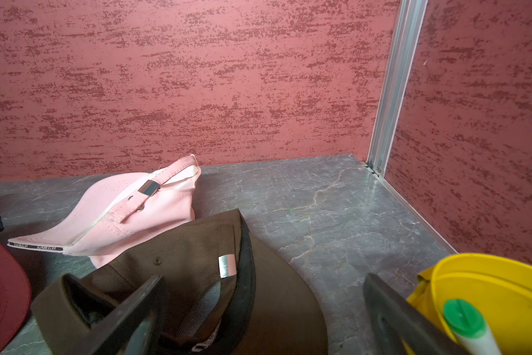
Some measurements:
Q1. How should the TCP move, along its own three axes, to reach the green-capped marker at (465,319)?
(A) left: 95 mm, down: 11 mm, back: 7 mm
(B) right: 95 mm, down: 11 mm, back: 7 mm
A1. B

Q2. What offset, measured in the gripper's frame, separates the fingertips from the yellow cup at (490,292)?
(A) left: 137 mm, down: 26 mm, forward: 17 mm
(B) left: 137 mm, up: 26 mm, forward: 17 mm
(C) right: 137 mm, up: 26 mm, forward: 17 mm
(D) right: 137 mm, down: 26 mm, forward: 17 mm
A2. D

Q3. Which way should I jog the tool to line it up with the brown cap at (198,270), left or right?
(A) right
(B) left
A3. B

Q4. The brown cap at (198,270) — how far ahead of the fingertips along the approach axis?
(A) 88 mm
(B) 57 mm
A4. A

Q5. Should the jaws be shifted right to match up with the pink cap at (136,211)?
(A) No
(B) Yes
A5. A

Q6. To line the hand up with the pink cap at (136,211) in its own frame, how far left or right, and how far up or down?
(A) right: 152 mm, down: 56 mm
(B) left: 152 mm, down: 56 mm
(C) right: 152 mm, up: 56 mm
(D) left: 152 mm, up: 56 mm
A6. B

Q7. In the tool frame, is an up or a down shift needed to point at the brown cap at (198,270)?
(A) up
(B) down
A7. B

